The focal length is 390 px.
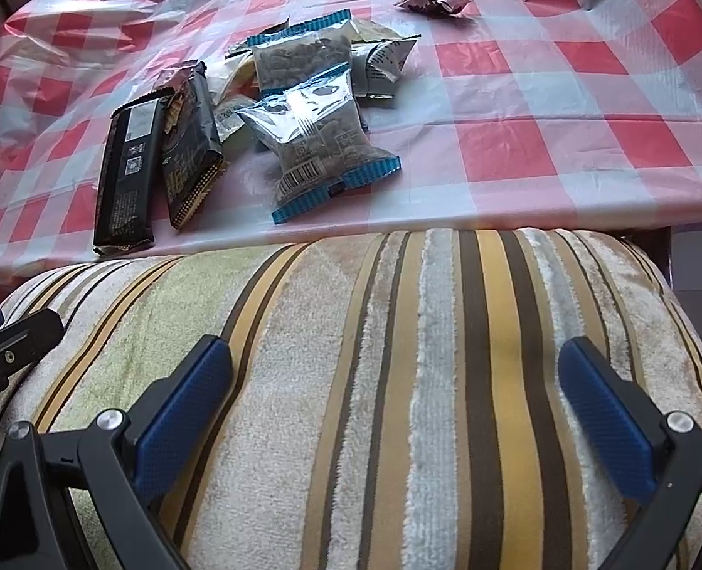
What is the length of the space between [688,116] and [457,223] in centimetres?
22.8

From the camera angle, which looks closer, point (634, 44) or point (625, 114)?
point (625, 114)

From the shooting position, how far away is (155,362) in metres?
0.122

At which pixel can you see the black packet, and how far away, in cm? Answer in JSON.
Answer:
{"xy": [128, 176], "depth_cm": 23.5}

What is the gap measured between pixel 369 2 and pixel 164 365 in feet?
1.361

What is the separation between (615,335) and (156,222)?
270 mm

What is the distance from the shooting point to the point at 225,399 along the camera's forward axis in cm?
11.0

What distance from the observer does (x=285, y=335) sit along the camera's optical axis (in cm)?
12.3

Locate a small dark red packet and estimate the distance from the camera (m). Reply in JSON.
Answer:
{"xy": [432, 5], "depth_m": 0.295}

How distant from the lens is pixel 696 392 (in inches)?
3.50

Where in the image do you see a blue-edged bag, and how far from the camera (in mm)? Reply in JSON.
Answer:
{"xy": [327, 145], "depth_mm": 198}

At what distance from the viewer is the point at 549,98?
22.7 cm

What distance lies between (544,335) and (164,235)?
0.228 meters

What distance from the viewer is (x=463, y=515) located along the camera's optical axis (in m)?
0.076

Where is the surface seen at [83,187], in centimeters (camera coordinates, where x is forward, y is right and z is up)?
(29.1, -25.4, 7.8)

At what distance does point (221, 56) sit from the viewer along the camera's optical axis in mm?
345

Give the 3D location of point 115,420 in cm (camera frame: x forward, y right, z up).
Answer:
(7.4, -5.5, -3.3)

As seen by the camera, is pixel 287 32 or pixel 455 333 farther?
pixel 287 32

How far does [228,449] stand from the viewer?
0.098 meters

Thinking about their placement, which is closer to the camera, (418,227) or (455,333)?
(455,333)
